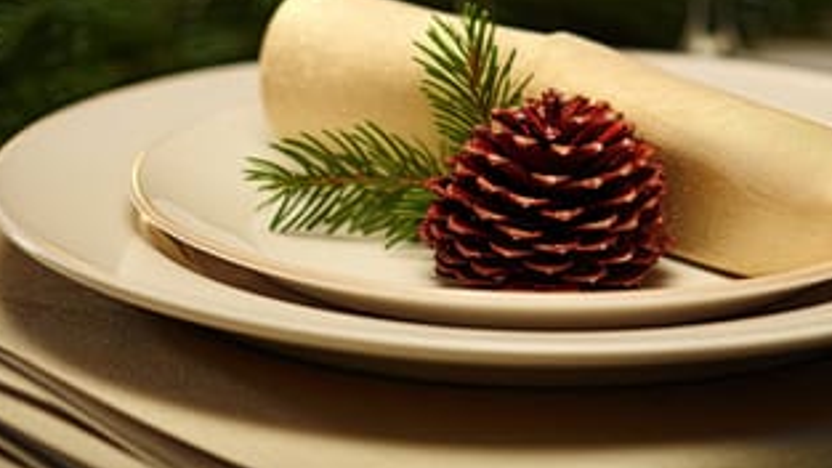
- Not the length, the width: how wide is the pine cone (centimetres)? Number only.
= 6.0
